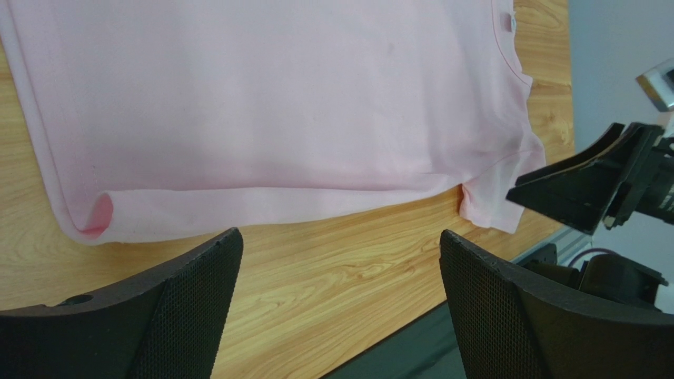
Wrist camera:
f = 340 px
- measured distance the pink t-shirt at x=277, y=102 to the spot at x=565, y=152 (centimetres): 59.4
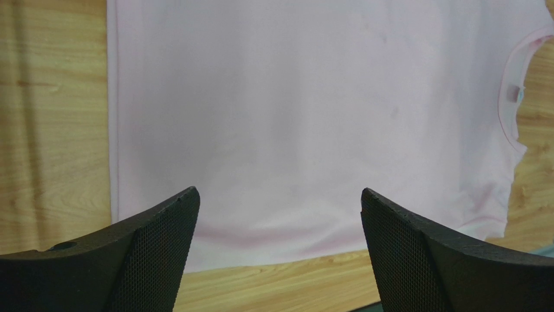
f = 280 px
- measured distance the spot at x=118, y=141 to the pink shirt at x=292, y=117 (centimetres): 15.2
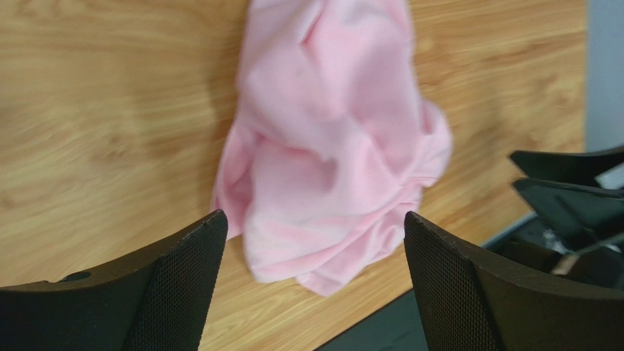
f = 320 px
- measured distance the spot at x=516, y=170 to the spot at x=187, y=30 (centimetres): 48.3
